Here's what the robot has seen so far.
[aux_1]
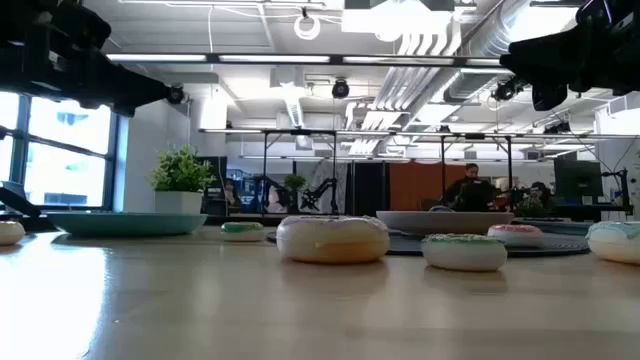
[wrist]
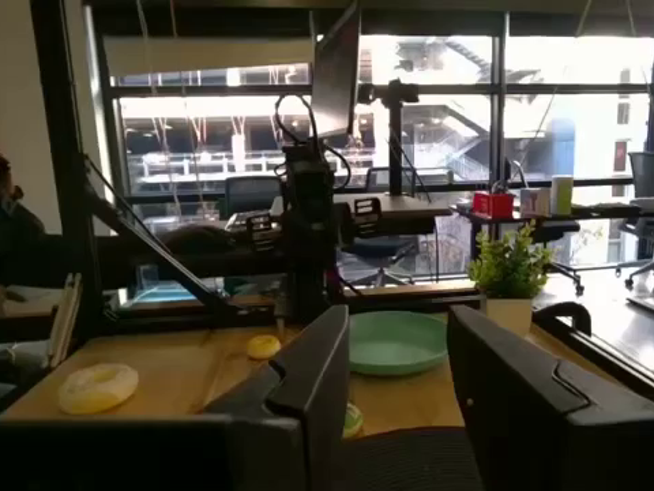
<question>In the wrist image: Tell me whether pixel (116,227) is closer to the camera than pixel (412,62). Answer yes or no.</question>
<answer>yes</answer>
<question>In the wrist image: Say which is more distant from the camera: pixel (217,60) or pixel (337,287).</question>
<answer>pixel (217,60)</answer>
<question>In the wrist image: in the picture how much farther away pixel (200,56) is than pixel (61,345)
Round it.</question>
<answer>approx. 248 centimeters</answer>
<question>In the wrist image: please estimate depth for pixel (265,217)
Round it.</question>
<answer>approx. 60 centimeters</answer>
